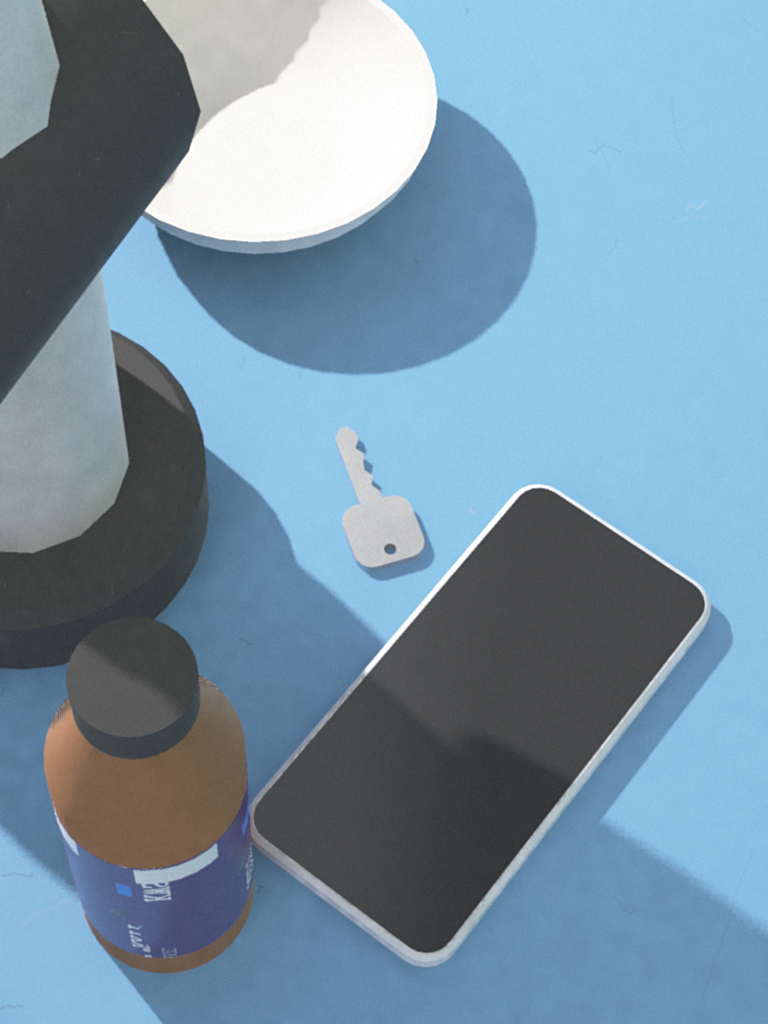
farthest of the bowl at (293, 120) and the bottle at (152, 798): The bowl.
the surface at (516, 875) depth (from camera): 0.61m.
distance the bowl at (293, 120) to the phone at (478, 724): 0.24m.
the surface at (57, 26)/the phone at (478, 724) farther from lens: The phone at (478, 724).
estimated depth of the surface at (677, 764): 0.63m.
point-to-point distance the surface at (57, 26)–the key at (376, 516): 0.22m.
